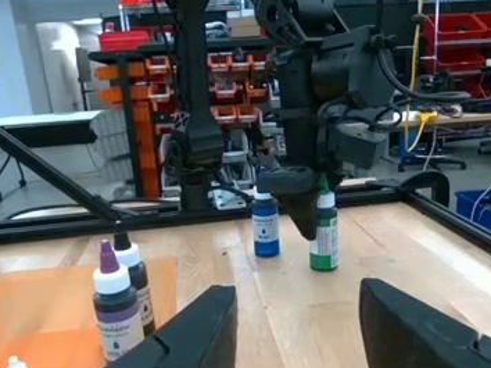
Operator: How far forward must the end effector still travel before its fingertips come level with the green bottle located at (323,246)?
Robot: About 15.7 inches
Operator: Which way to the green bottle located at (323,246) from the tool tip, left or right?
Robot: Right
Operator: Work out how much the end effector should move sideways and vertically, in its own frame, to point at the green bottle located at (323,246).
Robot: 2.7 inches right, then 6.5 inches down
